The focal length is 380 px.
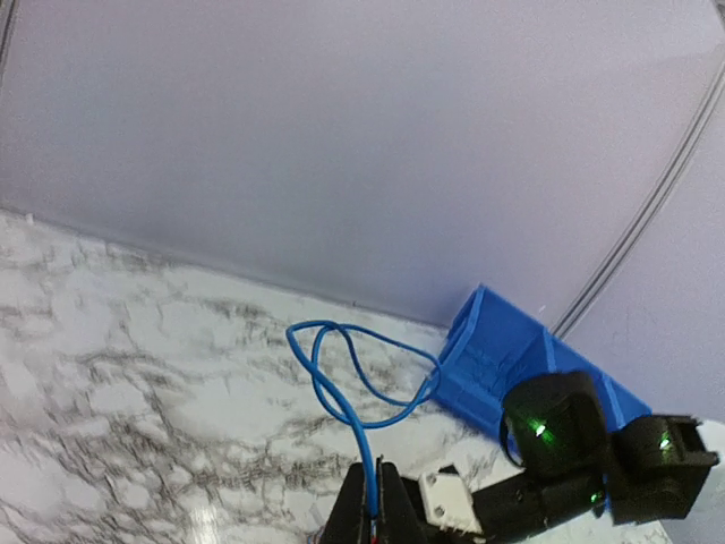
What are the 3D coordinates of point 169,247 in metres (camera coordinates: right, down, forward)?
(-0.293, -0.046, 0.506)

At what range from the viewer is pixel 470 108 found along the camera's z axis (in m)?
0.507

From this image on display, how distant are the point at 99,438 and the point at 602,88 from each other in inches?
33.13

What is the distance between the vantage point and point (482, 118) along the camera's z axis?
0.520m

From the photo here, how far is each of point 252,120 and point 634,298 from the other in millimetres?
841

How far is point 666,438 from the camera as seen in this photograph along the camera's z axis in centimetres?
20.8

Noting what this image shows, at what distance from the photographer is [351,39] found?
1.361 ft

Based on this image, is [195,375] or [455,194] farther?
[455,194]

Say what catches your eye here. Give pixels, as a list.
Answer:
- blue cable (341, 380)

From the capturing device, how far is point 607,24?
18.07 inches

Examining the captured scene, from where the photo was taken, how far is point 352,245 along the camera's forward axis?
1.940 feet

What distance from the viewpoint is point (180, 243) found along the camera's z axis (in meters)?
0.510

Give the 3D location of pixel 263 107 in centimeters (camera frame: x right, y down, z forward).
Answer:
(-13.5, -21.8, 43.8)

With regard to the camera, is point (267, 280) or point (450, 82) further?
point (267, 280)

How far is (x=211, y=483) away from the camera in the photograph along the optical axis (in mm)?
275

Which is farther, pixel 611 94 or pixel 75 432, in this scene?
pixel 611 94

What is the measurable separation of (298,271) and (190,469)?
1.195 ft

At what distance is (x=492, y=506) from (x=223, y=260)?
476mm
